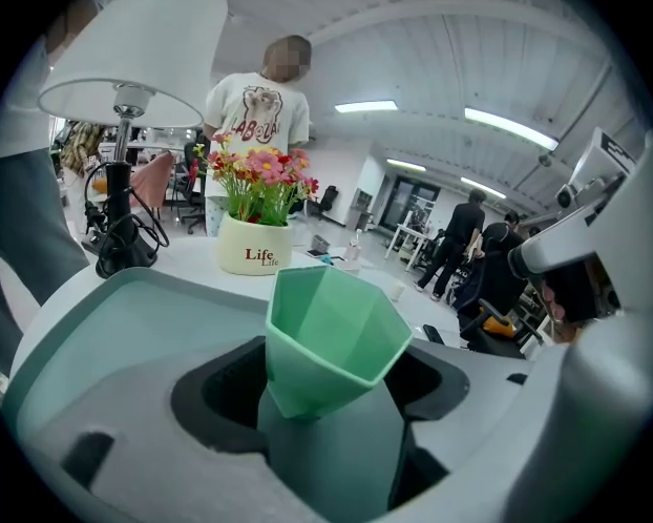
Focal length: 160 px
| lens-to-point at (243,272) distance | 0.2 m |
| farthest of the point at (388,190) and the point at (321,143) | the point at (388,190) |
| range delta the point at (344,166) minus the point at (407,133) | 1.5 m |
